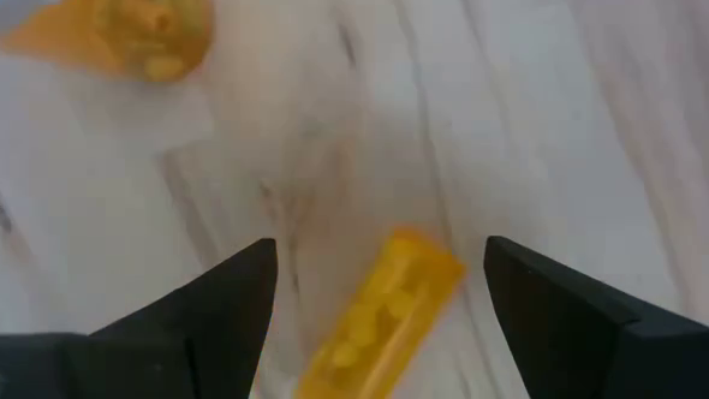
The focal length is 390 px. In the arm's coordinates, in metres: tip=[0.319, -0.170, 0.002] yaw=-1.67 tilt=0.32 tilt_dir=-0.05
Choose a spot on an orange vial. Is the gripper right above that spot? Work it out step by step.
Orange vial: pixel (381, 303)
Spot straight below the gripper: (377, 248)
Gap right in the image ≈ 0.001 m
Gap up in the image ≈ -0.015 m
Image right, in the arm's axes = (cos(yaw), sin(yaw)) = (cos(-1.67), sin(-1.67)) = (-0.099, -0.995)
Image up, in the arm's axes = (-sin(yaw), cos(yaw)) = (0.995, -0.099)
Move = gap right × image right + gap up × image up = 0.001 × (-0.099, -0.995) + (-0.015) × (0.995, -0.099) = (-0.015, 0.000) m
New position = tip + move = (0.319, -0.170) + (-0.015, 0.000) = (0.304, -0.170) m
Distance to move = √((-0.015)² + 0.000²) = 0.015 m
Lined up (within 0.02 m)? 0.015 < 0.02, so yes
